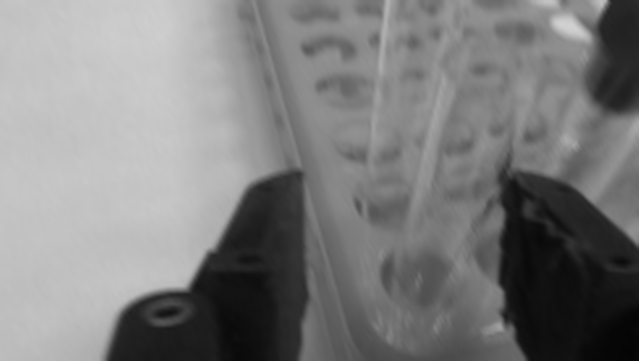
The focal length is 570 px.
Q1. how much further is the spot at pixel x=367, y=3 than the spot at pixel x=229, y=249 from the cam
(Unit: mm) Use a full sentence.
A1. Depth-wise, the spot at pixel x=367, y=3 exceeds the spot at pixel x=229, y=249 by 127 millimetres.

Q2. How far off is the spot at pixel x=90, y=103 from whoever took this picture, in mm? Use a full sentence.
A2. The picture puts the spot at pixel x=90, y=103 at a depth of 237 millimetres.

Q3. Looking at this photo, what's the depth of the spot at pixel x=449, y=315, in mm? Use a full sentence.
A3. The range from the camera to the spot at pixel x=449, y=315 is 116 millimetres.

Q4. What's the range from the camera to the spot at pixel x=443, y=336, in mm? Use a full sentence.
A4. The distance between the lens and the spot at pixel x=443, y=336 is 114 millimetres.

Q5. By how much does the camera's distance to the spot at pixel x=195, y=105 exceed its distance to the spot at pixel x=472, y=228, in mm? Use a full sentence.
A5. Relative to the camera, the spot at pixel x=195, y=105 is deeper than the spot at pixel x=472, y=228 by 148 millimetres.

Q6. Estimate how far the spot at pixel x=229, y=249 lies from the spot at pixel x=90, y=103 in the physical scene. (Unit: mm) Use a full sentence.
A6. Measured point to point, the spot at pixel x=90, y=103 and the spot at pixel x=229, y=249 are 180 millimetres apart.

